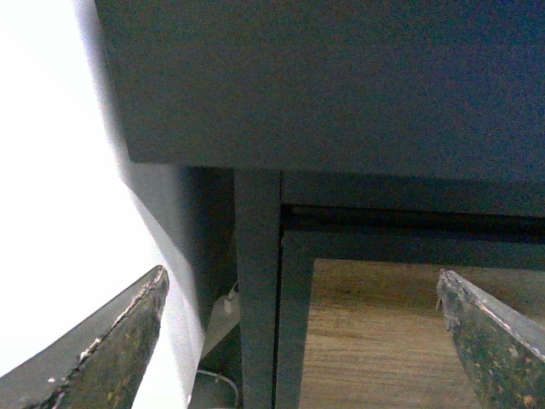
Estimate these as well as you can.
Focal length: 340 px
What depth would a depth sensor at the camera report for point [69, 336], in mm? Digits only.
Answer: 69
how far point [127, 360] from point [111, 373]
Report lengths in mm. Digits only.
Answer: 6
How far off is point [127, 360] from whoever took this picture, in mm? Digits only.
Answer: 79
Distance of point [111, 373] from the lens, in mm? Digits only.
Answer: 72
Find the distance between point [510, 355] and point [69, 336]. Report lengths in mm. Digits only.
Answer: 94
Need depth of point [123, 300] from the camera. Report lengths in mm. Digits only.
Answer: 81
